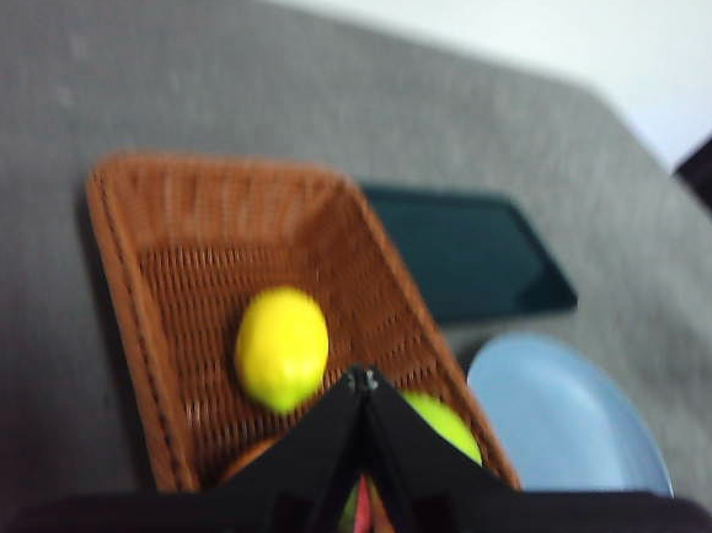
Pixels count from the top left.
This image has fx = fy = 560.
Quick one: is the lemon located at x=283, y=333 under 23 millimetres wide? no
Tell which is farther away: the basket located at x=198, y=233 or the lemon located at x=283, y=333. basket
